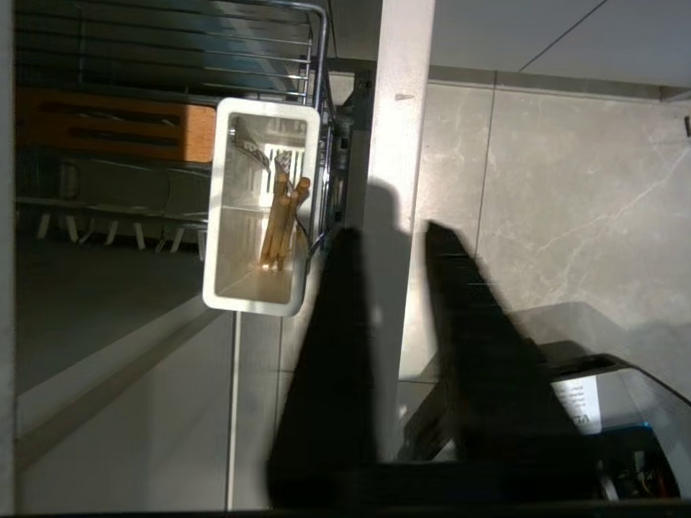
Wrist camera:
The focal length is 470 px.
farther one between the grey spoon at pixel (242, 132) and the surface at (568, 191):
surface at (568, 191)
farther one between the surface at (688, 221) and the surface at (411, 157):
surface at (688, 221)
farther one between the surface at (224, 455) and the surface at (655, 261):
surface at (655, 261)
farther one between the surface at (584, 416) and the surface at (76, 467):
surface at (584, 416)
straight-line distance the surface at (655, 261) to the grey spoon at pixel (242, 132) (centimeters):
86
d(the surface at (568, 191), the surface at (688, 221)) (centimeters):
24
